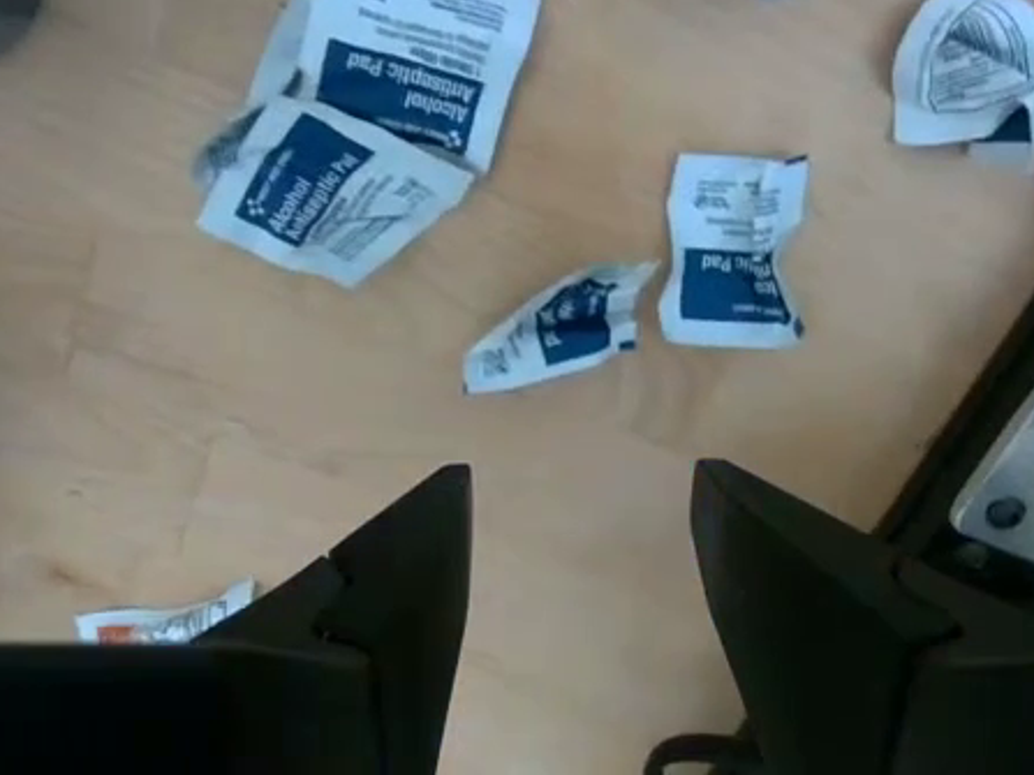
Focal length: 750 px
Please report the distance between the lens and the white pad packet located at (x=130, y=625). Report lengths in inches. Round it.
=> I'd estimate 9in.
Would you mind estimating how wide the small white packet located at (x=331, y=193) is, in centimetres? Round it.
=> Maybe 5cm.
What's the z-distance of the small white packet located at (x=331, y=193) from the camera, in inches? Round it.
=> Maybe 7in.
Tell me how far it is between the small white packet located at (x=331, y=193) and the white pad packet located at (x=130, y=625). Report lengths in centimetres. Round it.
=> 16cm or so.
